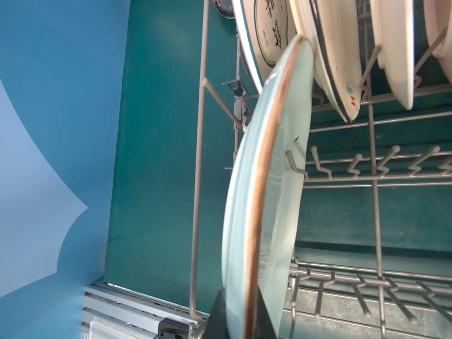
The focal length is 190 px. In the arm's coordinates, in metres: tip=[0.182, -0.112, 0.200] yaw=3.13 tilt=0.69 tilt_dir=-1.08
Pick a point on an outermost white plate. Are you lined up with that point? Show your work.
Outermost white plate: at (259, 205)
Spot straight below the gripper: (282, 242)
Error right in the image ≈ 0.021 m (as if seen from straight overhead; perspective puts the point's pixel left of the landing spot)
Error up in the image ≈ 0.041 m
Image right, in the arm's axes = (cos(yaw), sin(yaw)) = (cos(3.13), sin(3.13)) = (-1.000, 0.012)
Image up, in the arm's axes = (-sin(yaw), cos(yaw)) = (-0.012, -1.000)
Move = error right · image right + error up · image up = 0.021 · (-1.000, 0.012) + 0.041 · (-0.012, -1.000) = (-0.021, -0.041) m
Goal = tip + move = (0.182, -0.112) + (-0.021, -0.041) = (0.161, -0.153) m
Length of the move = √((-0.021)² + (-0.041)²) = 0.046 m
Lined up (within 0.02 m)? 0.046 ≥ 0.02, so no
